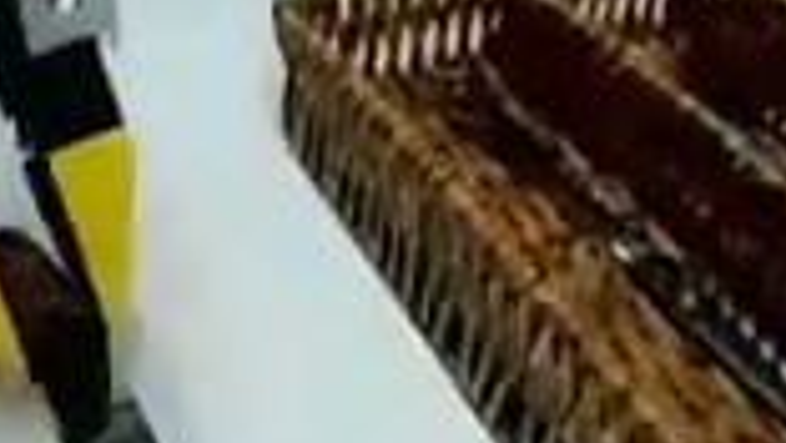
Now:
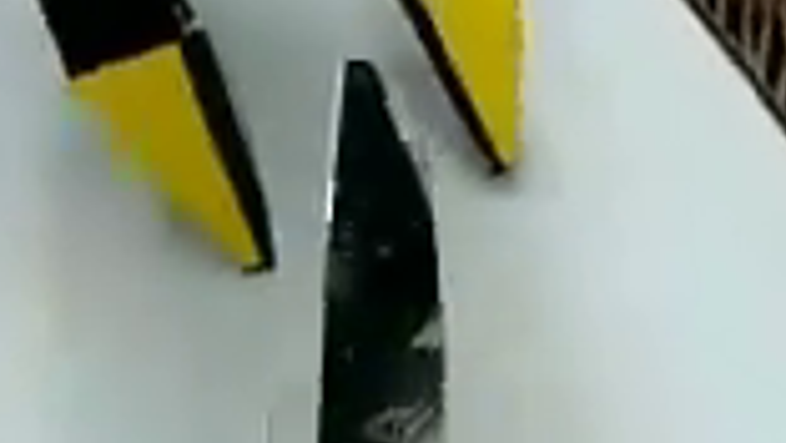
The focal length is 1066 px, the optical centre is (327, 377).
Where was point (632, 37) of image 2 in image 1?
[280, 227]
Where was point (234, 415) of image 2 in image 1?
out of view
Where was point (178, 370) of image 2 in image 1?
out of view
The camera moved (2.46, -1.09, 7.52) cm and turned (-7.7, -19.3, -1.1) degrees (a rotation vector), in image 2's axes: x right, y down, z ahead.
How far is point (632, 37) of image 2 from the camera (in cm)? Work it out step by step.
Same point in image 1: (280, 227)
Lens distortion: too large to triangulate
Depth by eye: about 22.0 cm
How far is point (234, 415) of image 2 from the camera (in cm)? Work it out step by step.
Same point in image 1: out of view, so can't triangulate
Depth by eye: about 18.1 cm
